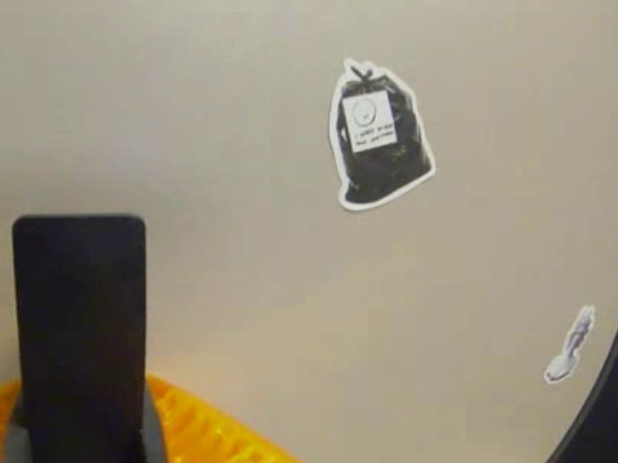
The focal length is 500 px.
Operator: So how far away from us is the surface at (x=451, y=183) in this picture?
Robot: around 206mm
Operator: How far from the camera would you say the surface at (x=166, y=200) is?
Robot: around 150mm
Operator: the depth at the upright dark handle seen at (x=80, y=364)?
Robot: around 106mm
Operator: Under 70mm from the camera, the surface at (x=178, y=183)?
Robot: no
